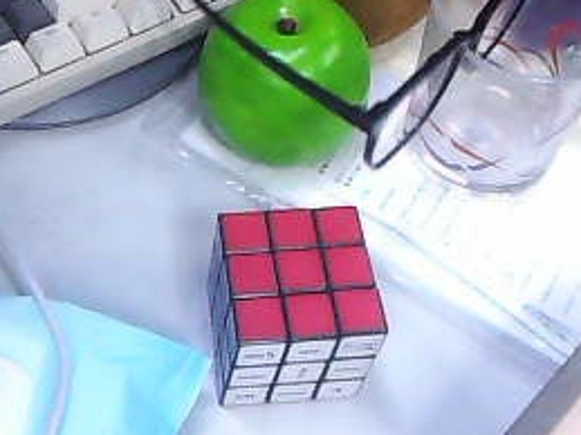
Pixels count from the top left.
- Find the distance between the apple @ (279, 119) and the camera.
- In this image, the depth of the apple @ (279, 119) is roughly 440 mm.
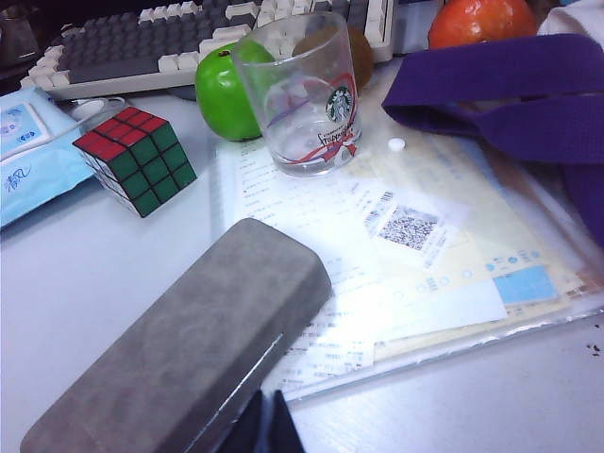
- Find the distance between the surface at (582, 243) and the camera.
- In this image, the depth of the surface at (582, 243) is roughly 232 mm.
